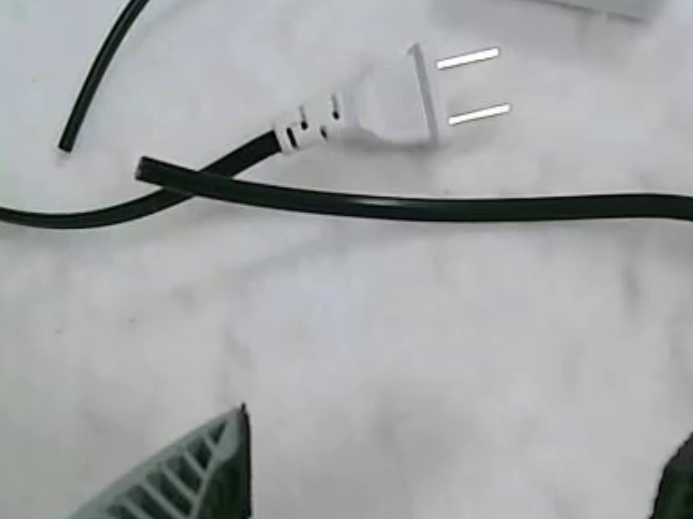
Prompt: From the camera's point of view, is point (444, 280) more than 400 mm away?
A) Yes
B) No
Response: B)

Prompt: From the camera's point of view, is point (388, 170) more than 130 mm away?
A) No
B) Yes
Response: B)

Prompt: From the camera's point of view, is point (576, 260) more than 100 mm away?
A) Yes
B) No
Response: A)

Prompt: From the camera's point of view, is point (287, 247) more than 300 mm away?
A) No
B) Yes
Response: A)

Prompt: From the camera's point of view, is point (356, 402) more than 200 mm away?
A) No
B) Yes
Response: A)

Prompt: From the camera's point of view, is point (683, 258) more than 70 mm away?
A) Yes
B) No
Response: A)

